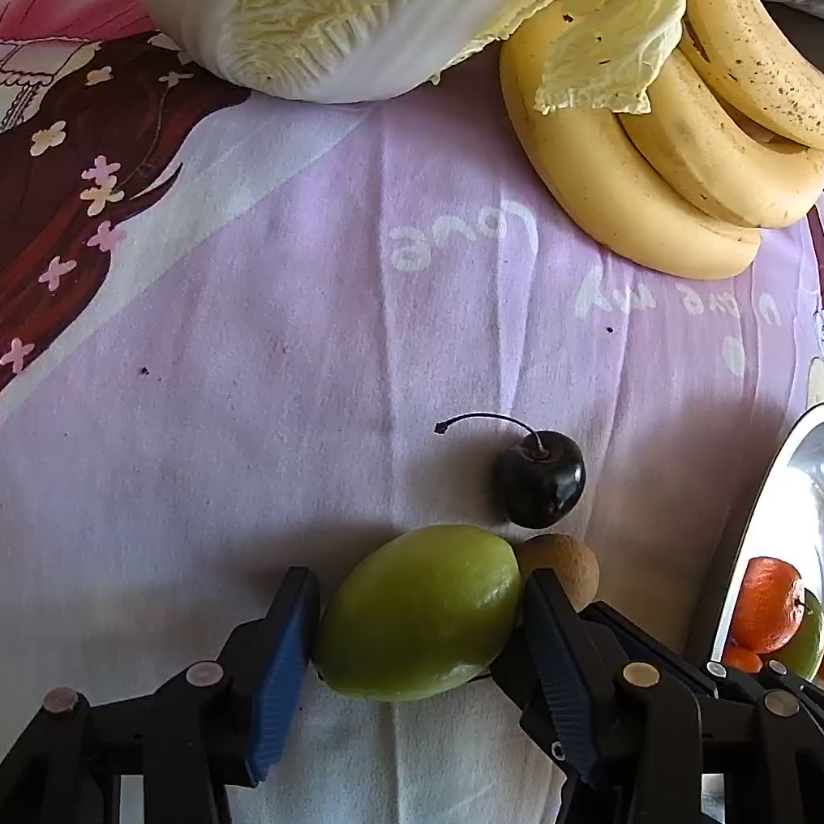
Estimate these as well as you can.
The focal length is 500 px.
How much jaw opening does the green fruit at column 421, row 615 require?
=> About 4.4 centimeters
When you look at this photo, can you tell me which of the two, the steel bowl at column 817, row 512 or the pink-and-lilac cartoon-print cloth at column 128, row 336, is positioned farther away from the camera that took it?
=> The steel bowl
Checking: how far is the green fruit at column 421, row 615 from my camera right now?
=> About 10.2 centimeters
